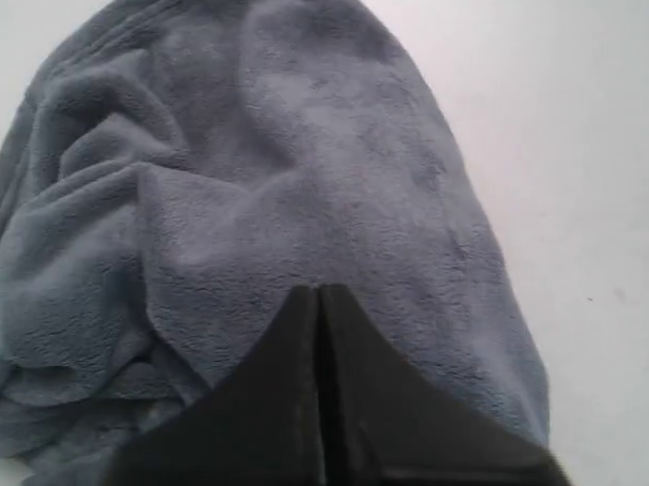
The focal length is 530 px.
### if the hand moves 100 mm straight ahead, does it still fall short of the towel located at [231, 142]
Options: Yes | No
Yes

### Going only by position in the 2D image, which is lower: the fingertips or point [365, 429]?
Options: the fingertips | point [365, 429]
point [365, 429]

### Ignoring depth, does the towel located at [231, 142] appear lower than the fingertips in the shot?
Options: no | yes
no

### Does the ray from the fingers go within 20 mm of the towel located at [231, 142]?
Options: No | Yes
No

